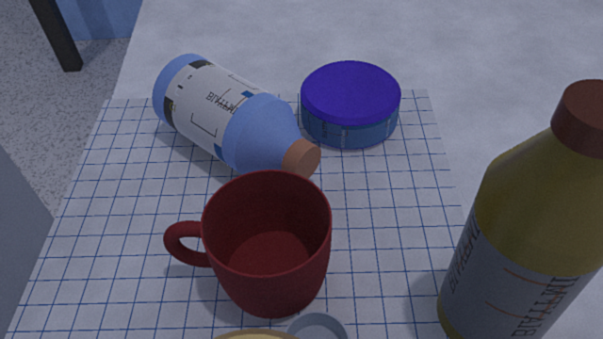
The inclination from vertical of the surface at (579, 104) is 90 degrees.
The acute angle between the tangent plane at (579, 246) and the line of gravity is 28 degrees.
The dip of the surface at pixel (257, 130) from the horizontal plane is 45 degrees.
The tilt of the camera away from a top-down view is 42 degrees.
